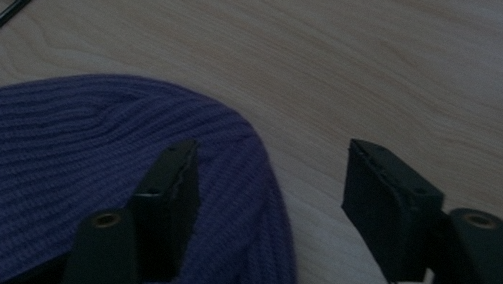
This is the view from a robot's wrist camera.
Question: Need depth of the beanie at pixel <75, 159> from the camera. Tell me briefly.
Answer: It's 15.9 cm away.

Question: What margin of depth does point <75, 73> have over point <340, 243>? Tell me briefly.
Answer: The gap is 3.9 cm.

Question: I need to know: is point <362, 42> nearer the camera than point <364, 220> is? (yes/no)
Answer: no

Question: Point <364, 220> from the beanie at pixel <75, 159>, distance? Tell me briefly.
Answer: Best guess: 14.4 cm.

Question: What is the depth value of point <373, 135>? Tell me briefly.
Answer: 17.4 cm from the camera.

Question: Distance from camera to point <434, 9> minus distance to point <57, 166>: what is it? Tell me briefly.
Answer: It's 5.5 cm deeper.

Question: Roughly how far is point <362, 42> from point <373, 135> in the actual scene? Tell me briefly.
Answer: About 6.6 cm.

